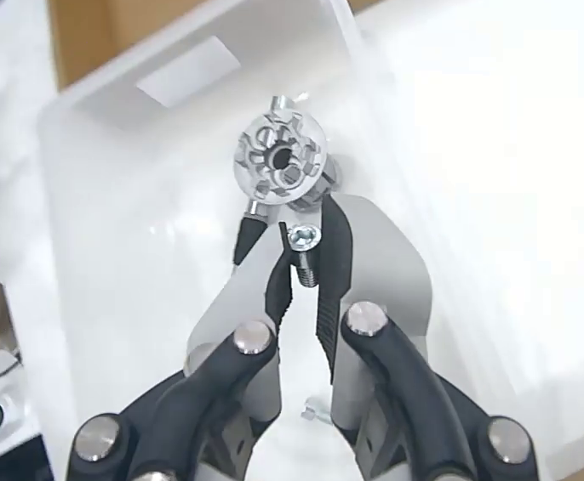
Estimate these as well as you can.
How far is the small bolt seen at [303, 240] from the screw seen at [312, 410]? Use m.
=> 0.182 m.
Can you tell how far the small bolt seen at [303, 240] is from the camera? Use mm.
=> 122 mm.
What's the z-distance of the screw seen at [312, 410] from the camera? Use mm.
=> 269 mm.
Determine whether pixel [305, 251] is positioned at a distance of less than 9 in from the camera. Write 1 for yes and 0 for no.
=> 1
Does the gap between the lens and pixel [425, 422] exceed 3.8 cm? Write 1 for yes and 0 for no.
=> 1
